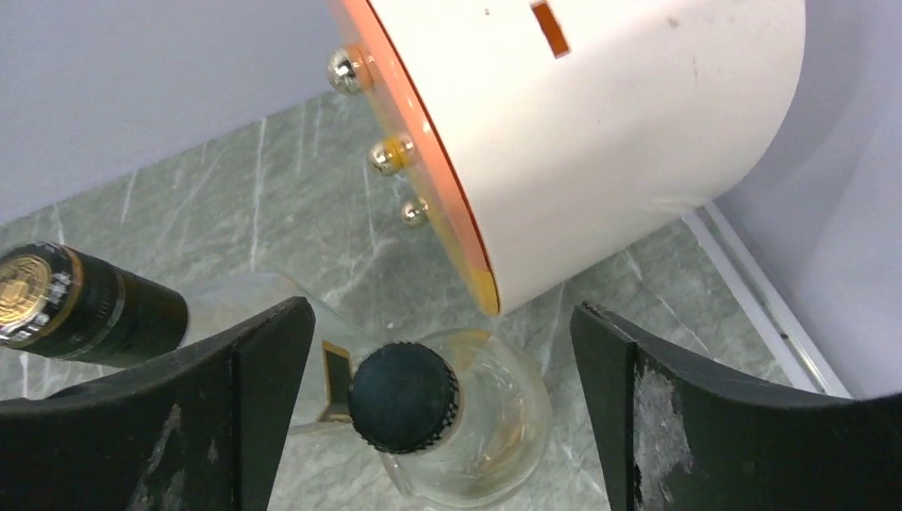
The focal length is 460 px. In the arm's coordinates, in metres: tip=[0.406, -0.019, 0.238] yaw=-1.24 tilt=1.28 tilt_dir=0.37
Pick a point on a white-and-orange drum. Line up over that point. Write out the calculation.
White-and-orange drum: pixel (596, 138)
Where the gripper would land: (493, 393)
Gap right in the image ≈ 0.059 m
Gap up in the image ≈ 0.072 m
Image right, in the arm's axes = (cos(yaw), sin(yaw)) = (cos(-1.24), sin(-1.24)) = (0.325, -0.946)
Image up, in the arm's axes = (-sin(yaw), cos(yaw)) = (0.946, 0.325)
Move = gap right * image right + gap up * image up = 0.059 * (0.325, -0.946) + 0.072 * (0.946, 0.325) = (0.087, -0.032) m
Goal = tip + move = (0.406, -0.019) + (0.087, -0.032) = (0.493, -0.051) m
Distance to move = sqrt(0.087^2 + (-0.032)^2) = 0.093 m
Lined up before the move (within 0.02 m)? 0.093 >= 0.02, so no
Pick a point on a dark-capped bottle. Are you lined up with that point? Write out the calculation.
Dark-capped bottle: pixel (403, 396)
Where the gripper would land: (493, 393)
Gap right in the image ≈ -0.005 m
Gap up in the image ≈ -0.029 m
Image right, in the arm's axes = (cos(yaw), sin(yaw)) = (cos(-1.24), sin(-1.24)) = (0.325, -0.946)
Image up, in the arm's axes = (-sin(yaw), cos(yaw)) = (0.946, 0.325)
Move = gap right * image right + gap up * image up = -0.005 * (0.325, -0.946) + (-0.029) * (0.946, 0.325) = (-0.029, -0.005) m
Goal = tip + move = (0.406, -0.019) + (-0.029, -0.005) = (0.377, -0.024) m
Distance to move = sqrt((-0.029)^2 + (-0.005)^2) = 0.029 m
Lined up (within 0.02 m)? 0.029 >= 0.02, so no
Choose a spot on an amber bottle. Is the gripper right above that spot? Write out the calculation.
Amber bottle: pixel (106, 309)
Where the gripper would land: (493, 393)
Gap right in the image ≈ -0.088 m
Gap up in the image ≈ -0.006 m, after correcting for the viewing angle (in raw pixels, the point is above the landing spot)
Image right, in the arm's axes = (cos(yaw), sin(yaw)) = (cos(-1.24), sin(-1.24)) = (0.325, -0.946)
Image up, in the arm's axes = (-sin(yaw), cos(yaw)) = (0.946, 0.325)
Move = gap right * image right + gap up * image up = -0.088 * (0.325, -0.946) + (-0.006) * (0.946, 0.325) = (-0.034, 0.081) m
Goal = tip + move = (0.406, -0.019) + (-0.034, 0.081) = (0.372, 0.062) m
Distance to move = sqrt((-0.034)^2 + 0.081^2) = 0.088 m
Lined up (within 0.02 m)? 0.088 >= 0.02, so no
